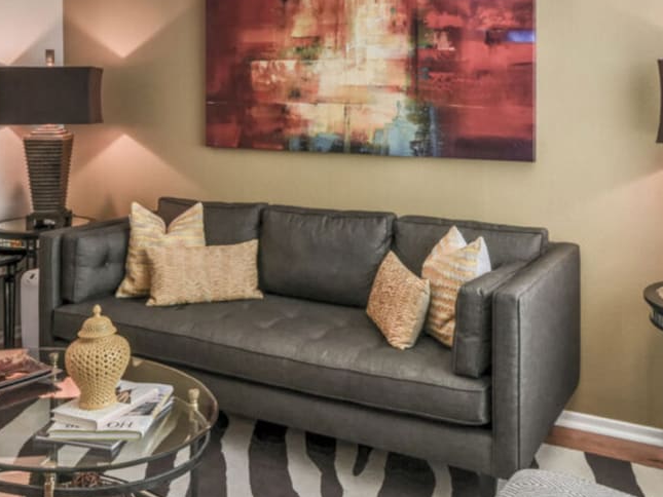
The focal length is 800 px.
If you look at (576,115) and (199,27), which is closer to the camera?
(576,115)

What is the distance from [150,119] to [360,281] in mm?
1762

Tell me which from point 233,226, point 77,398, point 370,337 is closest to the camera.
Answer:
point 77,398

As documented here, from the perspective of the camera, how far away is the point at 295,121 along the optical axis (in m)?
4.01

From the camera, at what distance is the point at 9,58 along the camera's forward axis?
14.9 feet

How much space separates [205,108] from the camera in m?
4.31

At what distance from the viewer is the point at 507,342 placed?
2.59 meters

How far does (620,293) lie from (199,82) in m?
2.43

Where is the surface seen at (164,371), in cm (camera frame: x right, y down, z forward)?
(-54, 40, 267)

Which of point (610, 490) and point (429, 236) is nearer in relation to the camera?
point (610, 490)

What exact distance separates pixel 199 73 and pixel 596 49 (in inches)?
83.2

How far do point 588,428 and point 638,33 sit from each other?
65.3 inches

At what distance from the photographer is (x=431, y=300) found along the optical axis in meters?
3.04

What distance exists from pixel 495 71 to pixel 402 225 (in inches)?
30.8

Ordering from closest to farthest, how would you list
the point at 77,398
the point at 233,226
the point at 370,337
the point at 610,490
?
the point at 610,490, the point at 77,398, the point at 370,337, the point at 233,226

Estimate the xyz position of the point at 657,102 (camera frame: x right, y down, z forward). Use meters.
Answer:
(1.29, -0.58, 3.11)

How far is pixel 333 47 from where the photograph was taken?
384 centimetres

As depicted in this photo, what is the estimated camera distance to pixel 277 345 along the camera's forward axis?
3.05 meters

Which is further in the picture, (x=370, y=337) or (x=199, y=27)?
(x=199, y=27)

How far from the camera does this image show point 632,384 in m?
3.30

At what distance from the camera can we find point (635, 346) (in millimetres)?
3282

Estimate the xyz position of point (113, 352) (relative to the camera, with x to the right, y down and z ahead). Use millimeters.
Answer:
(-595, 284, 2227)

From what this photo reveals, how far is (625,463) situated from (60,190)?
309 cm
